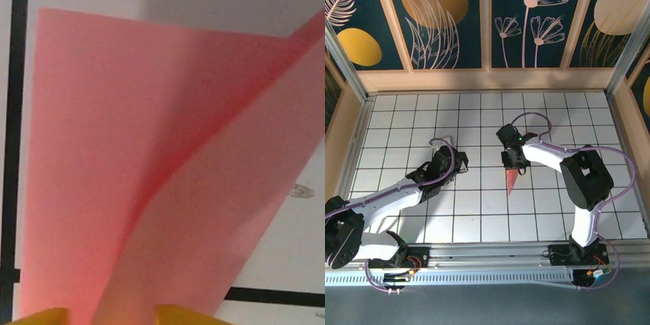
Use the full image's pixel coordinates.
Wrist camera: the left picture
- distance from the paper plane @ [186, 131] to pixel [167, 153] (centimeters): 0.7
- depth of the paper plane @ [186, 131] (centimeters): 10.3
- depth at pixel [180, 136] (centimeters): 10.3
- pixel [286, 138] camera range (centimeters): 10.6
- pixel [167, 153] distance from viewpoint (centimeters): 10.3
- pixel [142, 11] to pixel [198, 207] dist (centimeters): 4.9
- d(pixel [205, 21], pixel [180, 136]) (centimeters): 2.8
- camera-to-pixel [142, 11] distance (centimeters): 10.1
